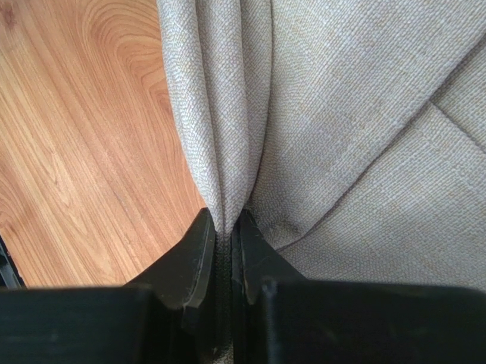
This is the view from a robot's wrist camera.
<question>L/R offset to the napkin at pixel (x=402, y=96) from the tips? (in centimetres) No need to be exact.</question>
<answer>5cm right or so.</answer>
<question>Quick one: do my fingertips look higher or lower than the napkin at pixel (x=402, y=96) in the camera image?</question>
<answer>In the camera image, the fingertips appear lower than the napkin at pixel (x=402, y=96).</answer>
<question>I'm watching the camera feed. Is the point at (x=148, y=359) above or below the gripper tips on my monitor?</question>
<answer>The point at (x=148, y=359) appears below the gripper tips in the photo.</answer>
